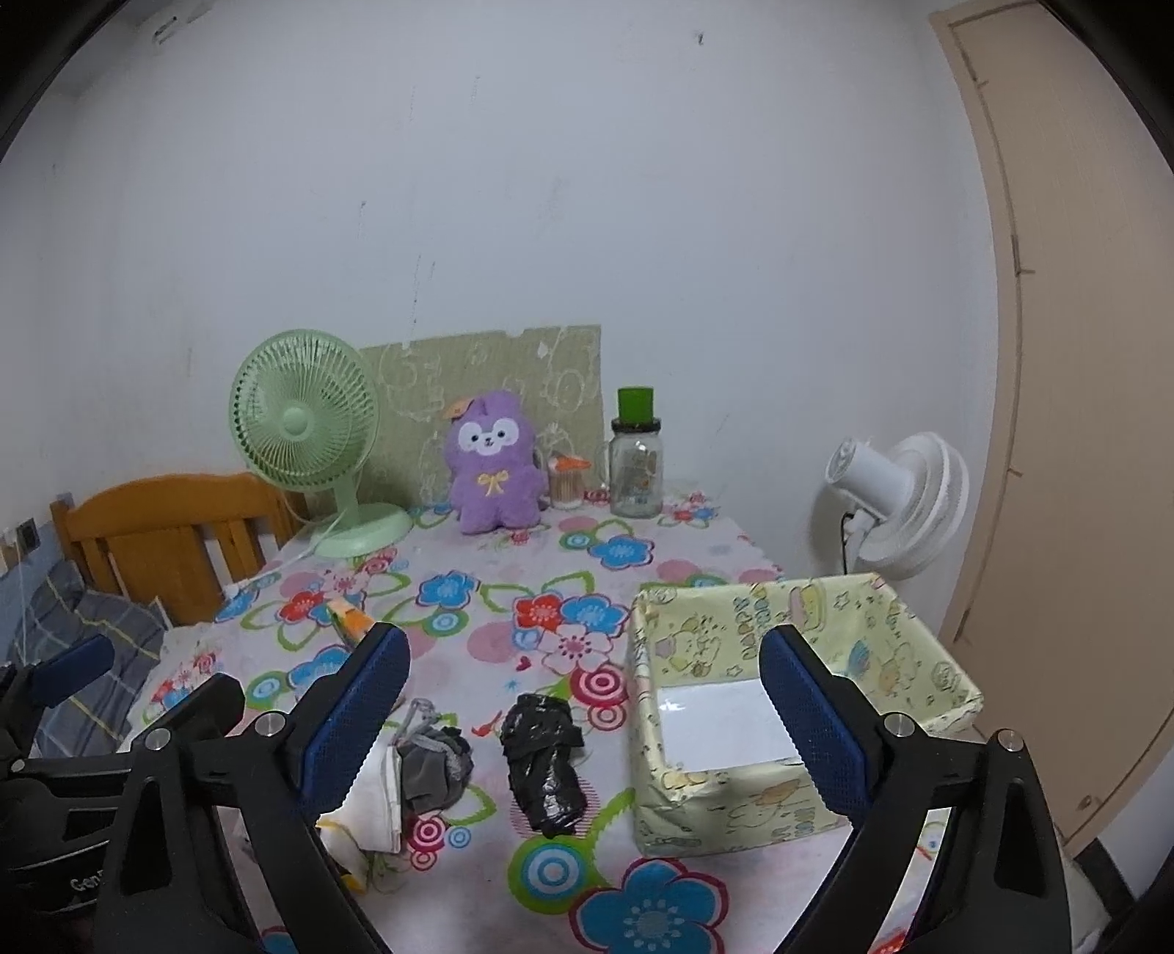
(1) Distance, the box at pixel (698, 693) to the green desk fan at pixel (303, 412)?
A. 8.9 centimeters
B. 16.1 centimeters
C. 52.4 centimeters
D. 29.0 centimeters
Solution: C
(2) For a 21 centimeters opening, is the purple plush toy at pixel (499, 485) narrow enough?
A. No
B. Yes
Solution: B
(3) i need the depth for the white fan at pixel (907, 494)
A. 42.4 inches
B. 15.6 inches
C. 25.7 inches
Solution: C
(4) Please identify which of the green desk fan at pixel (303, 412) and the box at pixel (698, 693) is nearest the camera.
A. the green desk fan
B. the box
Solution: B
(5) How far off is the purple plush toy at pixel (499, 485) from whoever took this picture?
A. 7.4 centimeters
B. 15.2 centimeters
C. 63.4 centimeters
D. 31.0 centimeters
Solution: C
